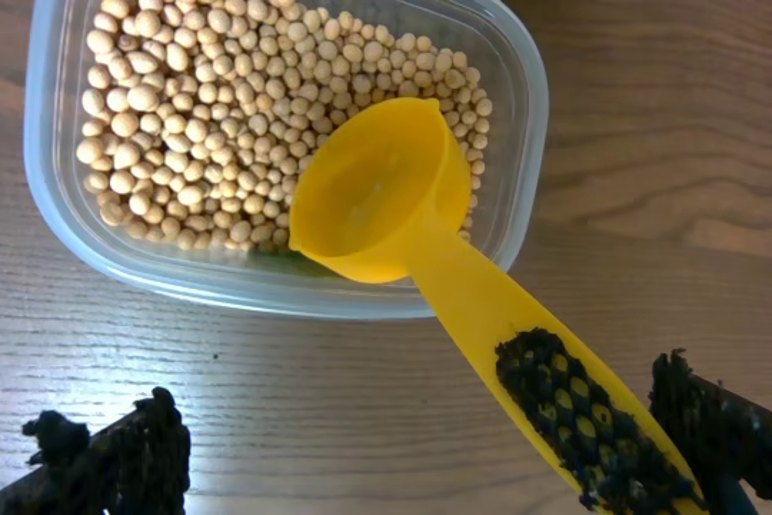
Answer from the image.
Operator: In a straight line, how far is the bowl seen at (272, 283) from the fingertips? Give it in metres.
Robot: 0.077
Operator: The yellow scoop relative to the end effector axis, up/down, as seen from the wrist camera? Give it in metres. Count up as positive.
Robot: 0.031
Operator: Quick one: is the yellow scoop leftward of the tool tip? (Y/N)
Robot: Y
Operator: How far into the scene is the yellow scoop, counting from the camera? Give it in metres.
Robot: 0.157
